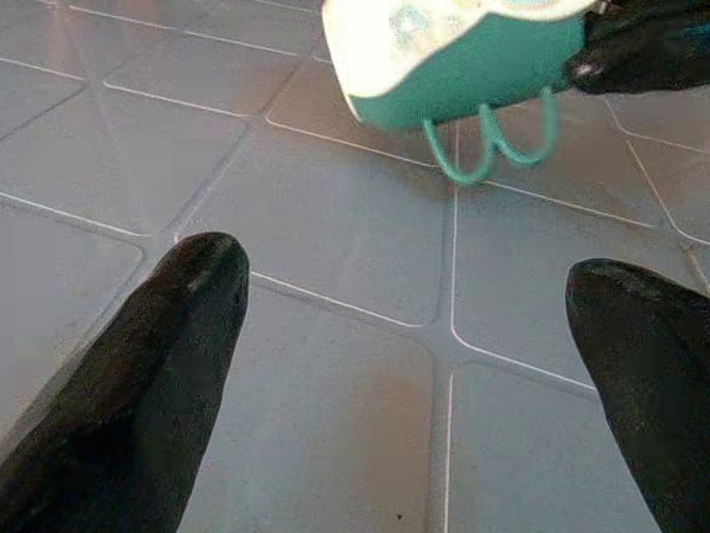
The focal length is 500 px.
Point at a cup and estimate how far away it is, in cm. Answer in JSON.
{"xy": [466, 41], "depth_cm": 18.3}
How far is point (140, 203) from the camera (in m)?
0.204
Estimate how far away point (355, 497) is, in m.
0.123
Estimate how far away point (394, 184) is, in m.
0.237
